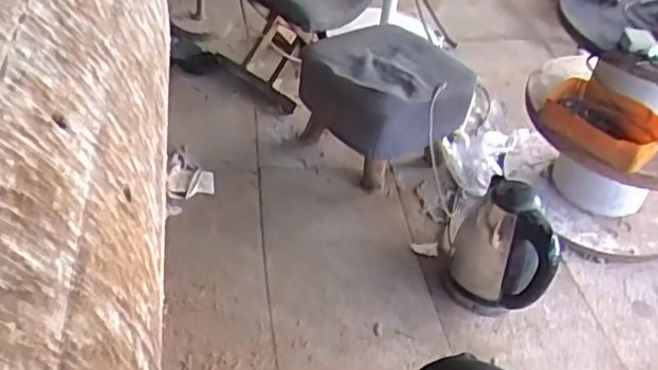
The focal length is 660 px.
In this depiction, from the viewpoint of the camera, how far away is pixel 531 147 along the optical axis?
1.518 m

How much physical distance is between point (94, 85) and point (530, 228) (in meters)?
0.722

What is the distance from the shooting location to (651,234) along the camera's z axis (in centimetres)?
137.8

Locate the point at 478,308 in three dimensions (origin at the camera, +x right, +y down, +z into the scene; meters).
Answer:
(0.269, 0.221, 1.187)

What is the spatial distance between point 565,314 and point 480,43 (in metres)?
0.911

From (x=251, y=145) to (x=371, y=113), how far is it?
31.5cm

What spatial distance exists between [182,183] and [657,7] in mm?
987

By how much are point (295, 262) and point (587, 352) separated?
1.772 feet

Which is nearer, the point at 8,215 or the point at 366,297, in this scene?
the point at 8,215

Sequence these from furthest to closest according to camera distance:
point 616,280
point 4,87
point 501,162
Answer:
point 501,162 → point 616,280 → point 4,87

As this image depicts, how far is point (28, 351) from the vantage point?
362 mm

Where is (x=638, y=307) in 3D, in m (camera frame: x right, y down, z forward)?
(0.575, 0.227, 1.228)

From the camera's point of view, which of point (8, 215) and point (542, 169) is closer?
point (8, 215)

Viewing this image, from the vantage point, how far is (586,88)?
128.1cm

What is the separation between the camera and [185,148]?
1.397 metres

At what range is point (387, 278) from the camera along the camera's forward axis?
4.020 ft

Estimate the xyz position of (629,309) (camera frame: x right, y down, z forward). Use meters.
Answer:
(0.557, 0.230, 1.222)

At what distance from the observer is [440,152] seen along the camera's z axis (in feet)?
4.761

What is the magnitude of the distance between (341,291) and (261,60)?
78.4 centimetres

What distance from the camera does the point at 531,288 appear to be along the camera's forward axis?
109.8 cm

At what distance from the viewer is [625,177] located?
1.182 m

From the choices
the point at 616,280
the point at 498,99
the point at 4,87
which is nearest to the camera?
the point at 4,87

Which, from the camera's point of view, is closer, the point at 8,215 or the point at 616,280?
the point at 8,215
